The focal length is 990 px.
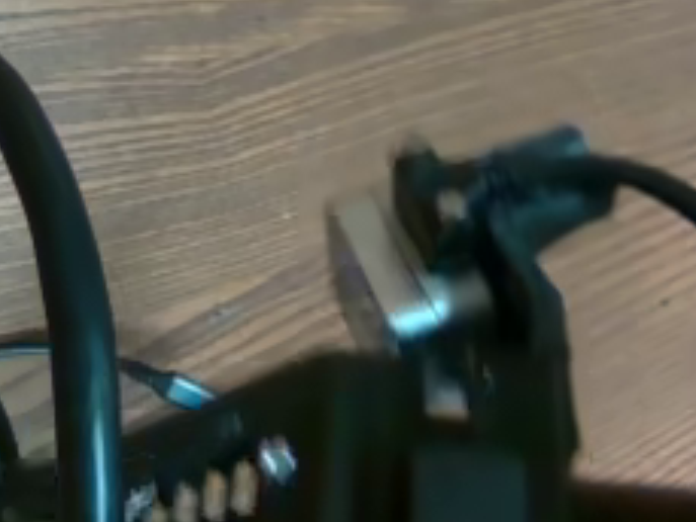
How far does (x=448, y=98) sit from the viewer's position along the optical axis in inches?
18.51

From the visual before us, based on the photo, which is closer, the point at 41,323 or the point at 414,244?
the point at 414,244

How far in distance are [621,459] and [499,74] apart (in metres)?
0.222

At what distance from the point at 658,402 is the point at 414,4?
272mm

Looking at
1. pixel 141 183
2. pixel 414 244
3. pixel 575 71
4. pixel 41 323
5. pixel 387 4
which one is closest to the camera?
pixel 414 244

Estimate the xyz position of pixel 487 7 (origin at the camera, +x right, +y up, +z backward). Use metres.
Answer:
(0.062, 0.118, -0.484)

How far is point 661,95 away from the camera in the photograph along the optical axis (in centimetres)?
57.6

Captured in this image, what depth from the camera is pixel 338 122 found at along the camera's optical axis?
1.406ft

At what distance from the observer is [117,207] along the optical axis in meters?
0.360

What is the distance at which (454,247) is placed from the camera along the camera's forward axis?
0.677 feet

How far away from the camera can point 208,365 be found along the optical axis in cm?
39.3

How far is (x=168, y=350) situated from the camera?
0.380m

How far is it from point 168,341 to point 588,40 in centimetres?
28.0

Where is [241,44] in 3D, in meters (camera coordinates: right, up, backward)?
(-0.042, 0.086, -0.393)

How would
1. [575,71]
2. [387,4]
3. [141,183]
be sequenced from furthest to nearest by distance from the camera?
[575,71], [387,4], [141,183]

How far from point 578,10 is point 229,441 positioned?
41.2cm

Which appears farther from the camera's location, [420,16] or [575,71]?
[575,71]

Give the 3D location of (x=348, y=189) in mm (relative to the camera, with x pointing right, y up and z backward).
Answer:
(-2, 31, -435)

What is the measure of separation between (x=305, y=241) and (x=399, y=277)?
21.7 centimetres

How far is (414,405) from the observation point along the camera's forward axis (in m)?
0.164

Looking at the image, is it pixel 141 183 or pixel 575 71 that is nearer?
pixel 141 183

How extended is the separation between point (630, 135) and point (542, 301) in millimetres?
383

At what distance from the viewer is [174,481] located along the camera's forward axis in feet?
0.557
